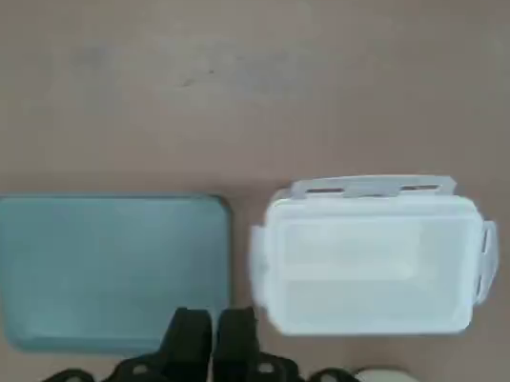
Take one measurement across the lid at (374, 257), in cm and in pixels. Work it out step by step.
True size ~ 17.2 cm
Opposite edges: (374, 176), (374, 333)
Size in the image = 333 - 176 = 157 px
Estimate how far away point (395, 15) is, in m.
0.441
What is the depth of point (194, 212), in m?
0.506
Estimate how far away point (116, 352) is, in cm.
56.2
